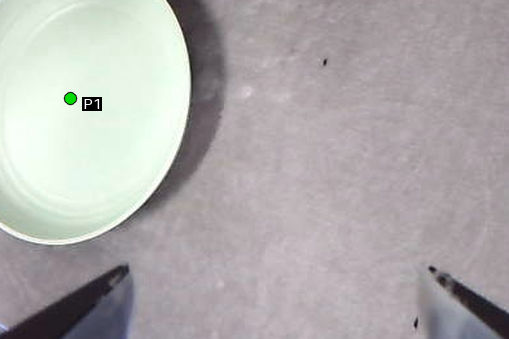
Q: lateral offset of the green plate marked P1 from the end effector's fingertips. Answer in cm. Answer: left 16 cm
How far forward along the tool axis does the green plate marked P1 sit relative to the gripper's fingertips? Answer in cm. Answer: 32 cm
